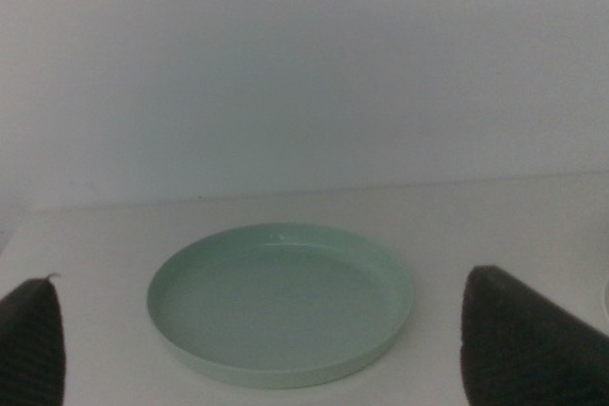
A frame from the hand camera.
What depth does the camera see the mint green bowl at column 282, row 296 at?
47.8 cm
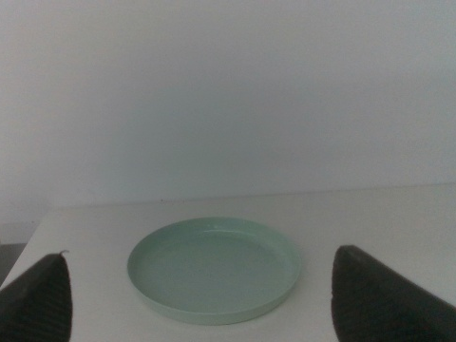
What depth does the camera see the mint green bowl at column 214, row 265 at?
47.8 cm
